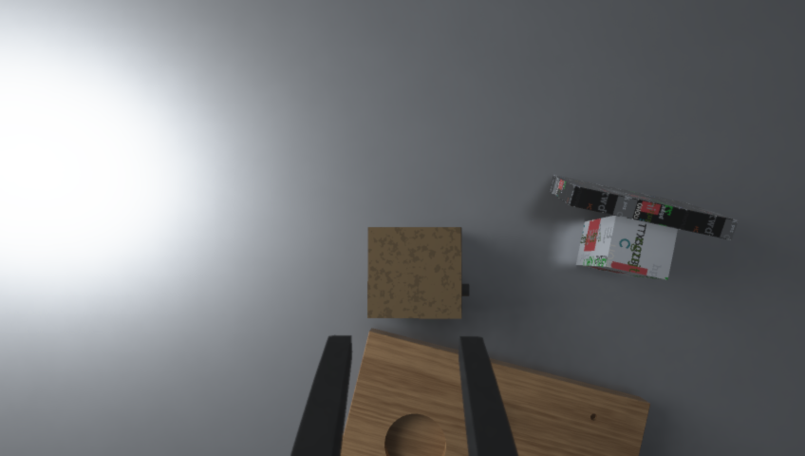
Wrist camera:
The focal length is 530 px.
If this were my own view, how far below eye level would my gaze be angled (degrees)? 86
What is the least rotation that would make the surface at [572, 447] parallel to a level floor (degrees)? 0
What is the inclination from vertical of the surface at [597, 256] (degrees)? 0
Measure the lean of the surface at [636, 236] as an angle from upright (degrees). 90
